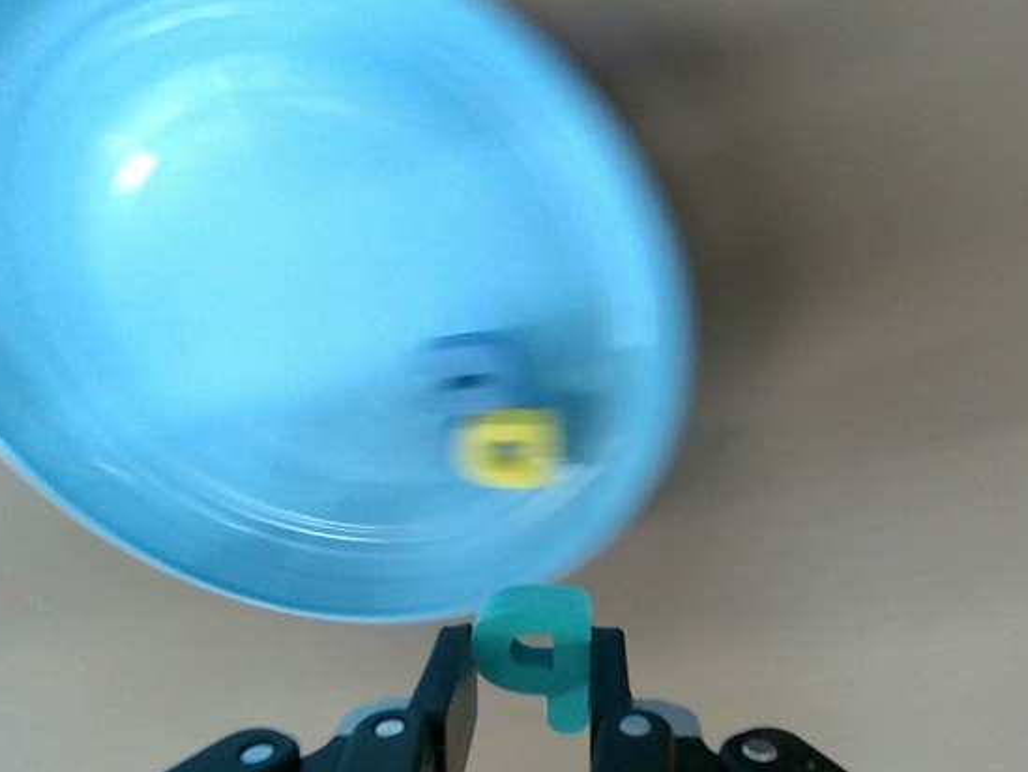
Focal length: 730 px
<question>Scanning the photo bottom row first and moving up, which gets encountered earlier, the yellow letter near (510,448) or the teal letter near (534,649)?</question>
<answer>The teal letter</answer>
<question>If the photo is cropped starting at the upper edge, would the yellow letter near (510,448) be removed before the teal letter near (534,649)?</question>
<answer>Yes</answer>
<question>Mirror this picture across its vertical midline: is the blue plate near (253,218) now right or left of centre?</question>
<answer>Right</answer>
